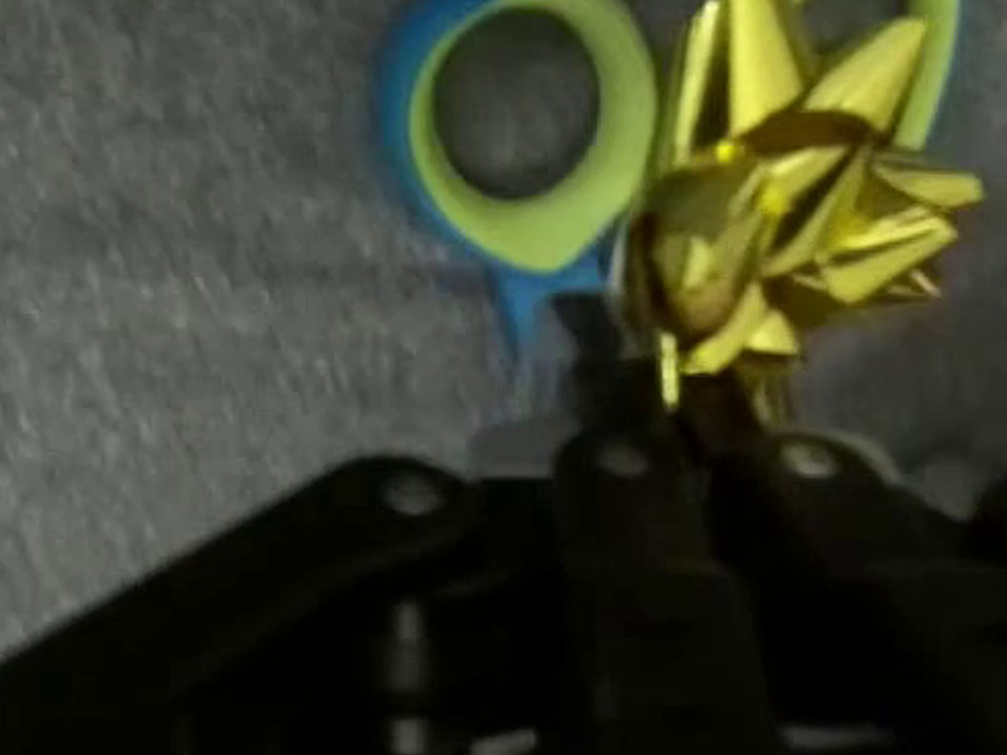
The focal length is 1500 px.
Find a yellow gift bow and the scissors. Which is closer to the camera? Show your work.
Yellow gift bow: pixel (790, 230), depth ≈ 15.2 cm
Scissors: pixel (536, 241), depth ≈ 23.1 cm
Comparison: 15.2 < 23.1
Closer: yellow gift bow
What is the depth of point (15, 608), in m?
0.265
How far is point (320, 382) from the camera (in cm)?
25.3
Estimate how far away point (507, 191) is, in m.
0.236
